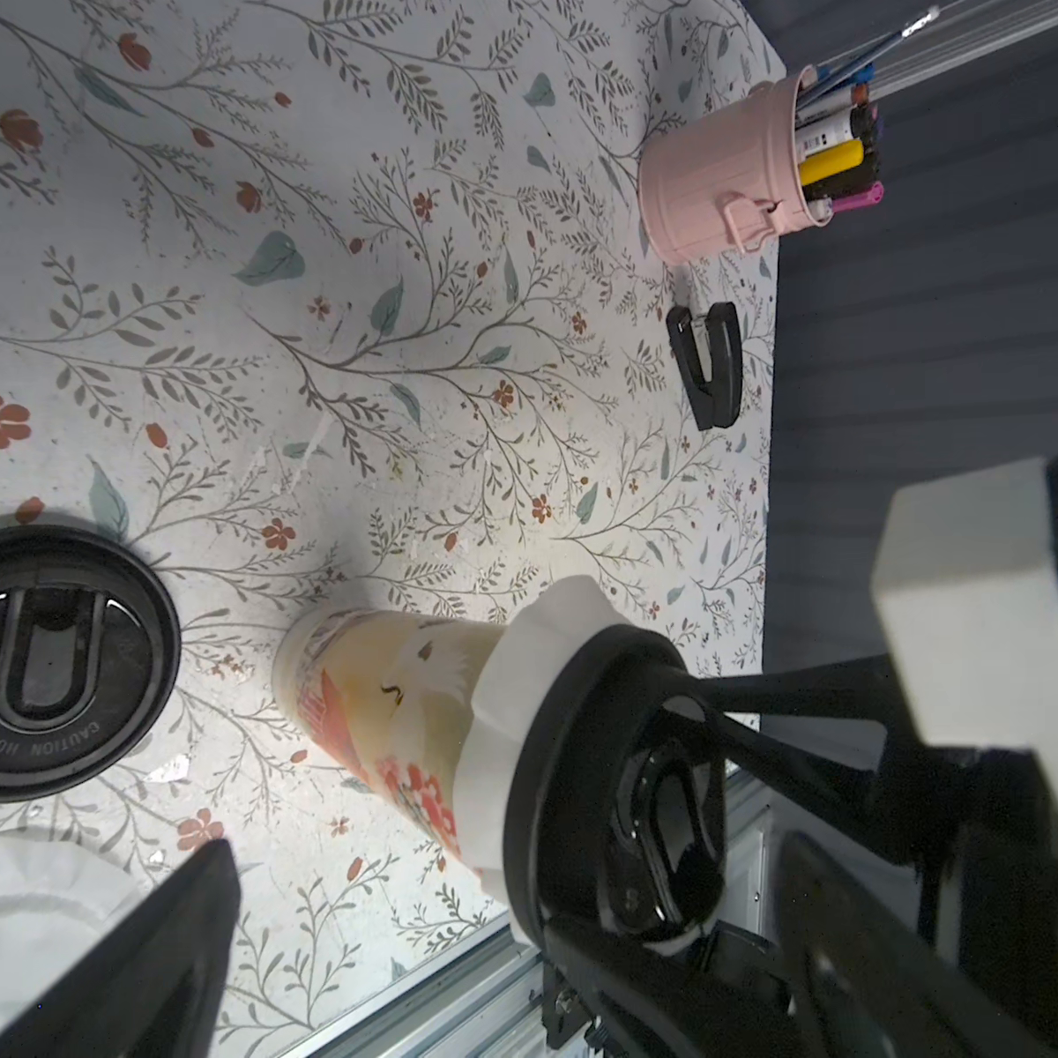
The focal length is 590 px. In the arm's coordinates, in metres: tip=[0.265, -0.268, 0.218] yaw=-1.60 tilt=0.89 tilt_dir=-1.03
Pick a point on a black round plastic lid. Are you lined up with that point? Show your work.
Black round plastic lid: pixel (22, 644)
Going straight down, the gripper lands at: (148, 664)
Error right in the image ≈ -0.036 m
Error up in the image ≈ 0.013 m
Image right, in the arm's axes = (cos(yaw), sin(yaw)) = (cos(-1.60), sin(-1.60)) = (-0.029, -1.000)
Image up, in the arm's axes = (-sin(yaw), cos(yaw)) = (1.000, -0.029)
Move = error right × image right + error up × image up = -0.036 × (-0.029, -1.000) + 0.013 × (1.000, -0.029) = (0.014, 0.036) m
Goal = tip + move = (0.265, -0.268) + (0.014, 0.036) = (0.279, -0.232) m
Length of the move = √(0.014² + 0.036²) = 0.039 m
Lined up (within 0.02 m)? 0.039 ≥ 0.02, so no
